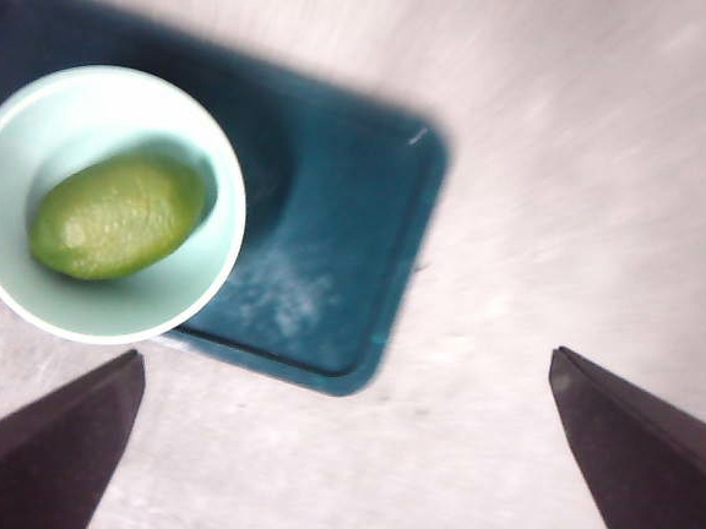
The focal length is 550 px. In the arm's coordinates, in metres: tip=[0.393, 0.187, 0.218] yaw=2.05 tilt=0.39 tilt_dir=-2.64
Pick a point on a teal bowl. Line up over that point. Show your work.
Teal bowl: pixel (80, 115)
Going straight down, the gripper lands at: (348, 291)
Gap right in the picture ≈ -0.124 m
Gap up in the picture ≈ 0.084 m
Picture right, in the arm's axes = (cos(yaw), sin(yaw)) = (cos(2.05), sin(2.05)) = (-0.461, 0.887)
Picture up, in the arm's axes = (-sin(yaw), cos(yaw)) = (-0.887, -0.461)
Move = gap right * picture right + gap up * picture up = -0.124 * (-0.461, 0.887) + 0.084 * (-0.887, -0.461) = (-0.017, -0.149) m
New position = tip + move = (0.393, 0.187) + (-0.017, -0.149) = (0.376, 0.038) m
Length of the move = sqrt((-0.017)^2 + (-0.149)^2) = 0.150 m
Already lined up (within 0.02 m)? 0.150 >= 0.02, so no
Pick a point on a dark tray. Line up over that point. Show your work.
Dark tray: pixel (343, 170)
Going straight down, the gripper lands at: (348, 291)
Gap right in the picture ≈ -0.003 m
Gap up in the picture ≈ 0.067 m
Picture right, in the arm's axes = (cos(yaw), sin(yaw)) = (cos(2.05), sin(2.05)) = (-0.461, 0.887)
Picture up, in the arm's axes = (-sin(yaw), cos(yaw)) = (-0.887, -0.461)
Move = gap right * picture right + gap up * picture up = -0.003 * (-0.461, 0.887) + 0.067 * (-0.887, -0.461) = (-0.058, -0.034) m
New position = tip + move = (0.393, 0.187) + (-0.058, -0.034) = (0.335, 0.153) m
Length of the move = sqrt((-0.058)^2 + (-0.034)^2) = 0.067 m
Already lined up (within 0.02 m)? 0.067 >= 0.02, so no
